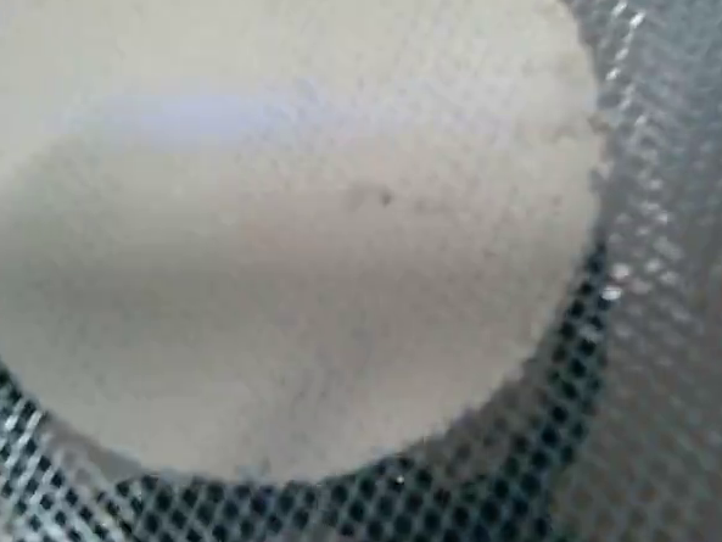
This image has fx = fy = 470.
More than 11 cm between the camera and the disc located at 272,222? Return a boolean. false
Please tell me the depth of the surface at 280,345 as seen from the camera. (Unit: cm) 5.7 cm
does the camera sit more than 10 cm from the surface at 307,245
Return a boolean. false
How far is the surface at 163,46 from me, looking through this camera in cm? 6.4 cm
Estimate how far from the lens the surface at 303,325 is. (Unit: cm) 5.7 cm
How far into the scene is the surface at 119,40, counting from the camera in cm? 6.4 cm
